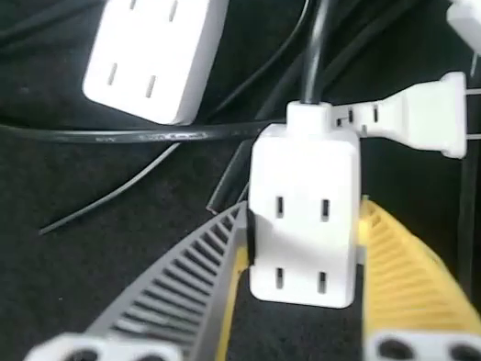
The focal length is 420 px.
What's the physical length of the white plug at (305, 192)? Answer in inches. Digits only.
2.1

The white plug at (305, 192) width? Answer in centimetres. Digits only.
2.9

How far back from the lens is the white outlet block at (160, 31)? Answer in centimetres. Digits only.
11.9

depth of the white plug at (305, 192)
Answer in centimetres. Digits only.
10.9

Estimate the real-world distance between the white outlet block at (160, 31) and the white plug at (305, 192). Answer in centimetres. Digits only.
6.1

